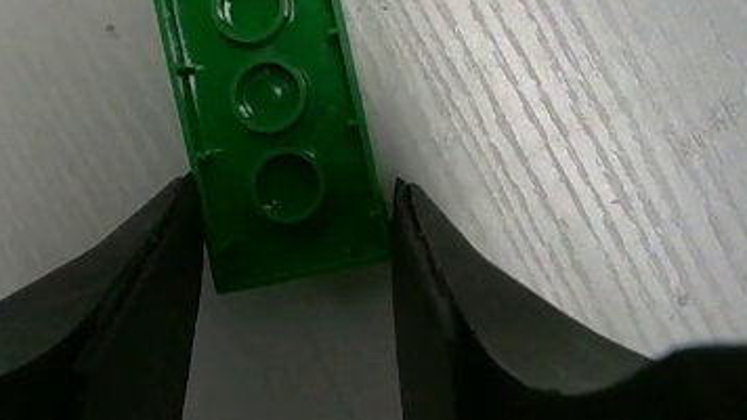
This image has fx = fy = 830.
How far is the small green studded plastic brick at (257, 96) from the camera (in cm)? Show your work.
True size: about 2.9 cm
Edges: (180, 113), (354, 76)
Size in the image = sqrt((354 - 180)^2 + (113 - 76)^2) = 178 px
Depth = focal length * true size / size in the image = 830 * 2.9 / 178 = 13.5 cm
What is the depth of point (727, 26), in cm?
14.9
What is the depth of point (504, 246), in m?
0.15
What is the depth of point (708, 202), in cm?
14.9
